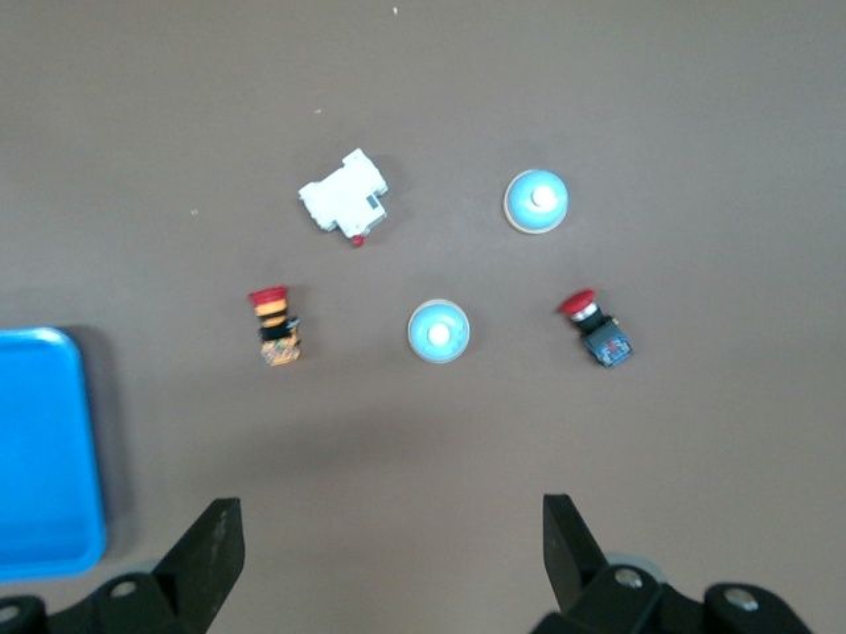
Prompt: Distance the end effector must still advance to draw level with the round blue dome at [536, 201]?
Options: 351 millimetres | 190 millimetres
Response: 351 millimetres

